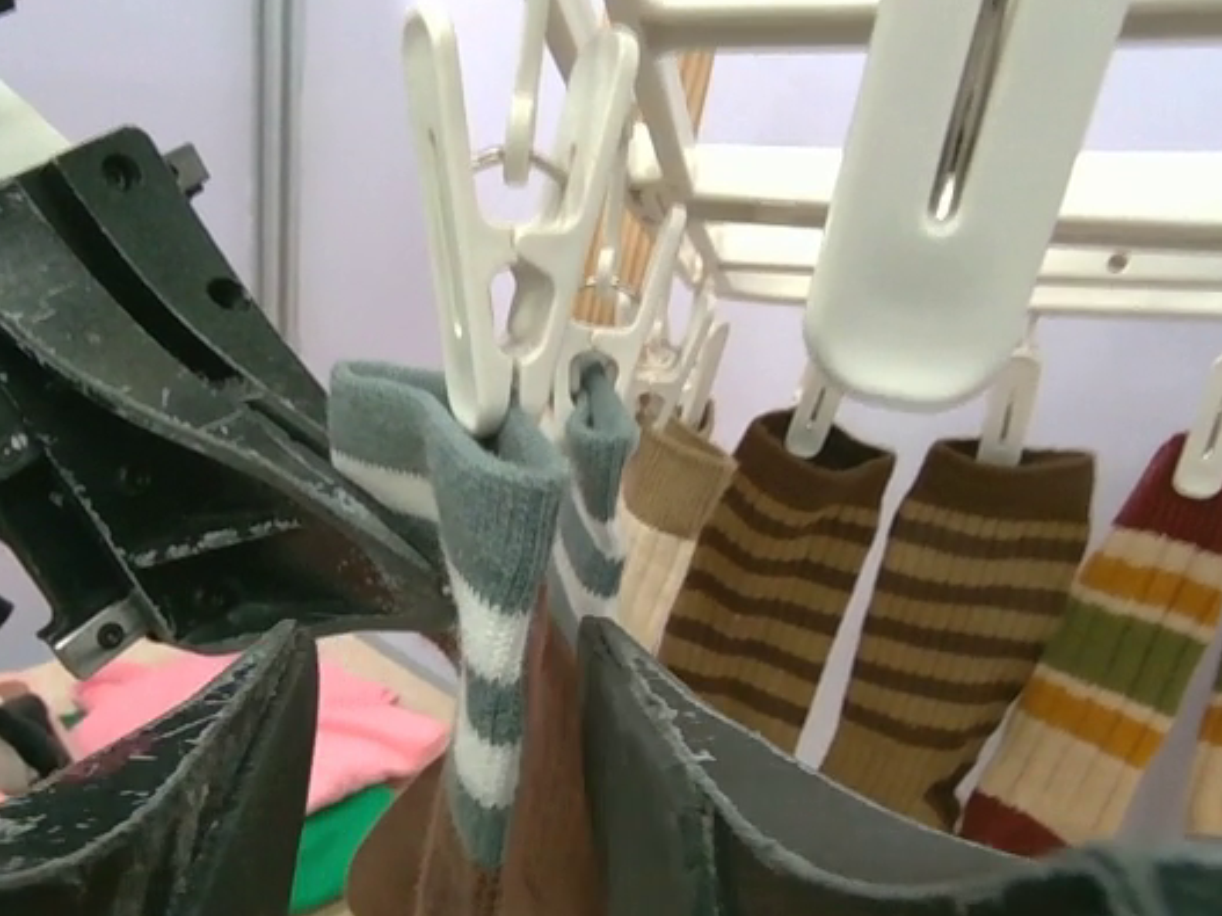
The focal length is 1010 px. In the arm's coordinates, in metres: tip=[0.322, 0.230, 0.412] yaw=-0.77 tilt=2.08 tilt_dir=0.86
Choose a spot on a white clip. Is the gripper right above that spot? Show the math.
White clip: pixel (1213, 439)
Spot straight below the gripper: (447, 641)
Offset right in the picture: about 0.278 m
Offset up in the picture: about 0.214 m
Picture right, in the arm's axes = (cos(yaw), sin(yaw)) = (cos(-0.77), sin(-0.77)) = (0.718, -0.696)
Picture up, in the arm's axes = (-sin(yaw), cos(yaw)) = (0.696, 0.718)
Move = offset right * picture right + offset up * picture up = 0.278 * (0.718, -0.696) + 0.214 * (0.696, 0.718) = (0.349, -0.040) m
New position = tip + move = (0.322, 0.230) + (0.349, -0.040) = (0.671, 0.190) m
Length of the move = sqrt(0.349^2 + (-0.040)^2) = 0.351 m
Lined up (within 0.02 m)? 0.351 >= 0.02, so no
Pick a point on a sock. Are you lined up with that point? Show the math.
Sock: pixel (1132, 636)
Spot straight below the gripper: (447, 641)
Offset right in the picture: about 0.271 m
Offset up in the picture: about 0.209 m
Picture right, in the arm's axes = (cos(yaw), sin(yaw)) = (cos(-0.77), sin(-0.77)) = (0.718, -0.696)
Picture up, in the arm's axes = (-sin(yaw), cos(yaw)) = (0.696, 0.718)
Move = offset right * picture right + offset up * picture up = 0.271 * (0.718, -0.696) + 0.209 * (0.696, 0.718) = (0.340, -0.039) m
New position = tip + move = (0.322, 0.230) + (0.340, -0.039) = (0.662, 0.191) m
Length of the move = sqrt(0.340^2 + (-0.039)^2) = 0.342 m
Lined up (within 0.02 m)? 0.342 >= 0.02, so no
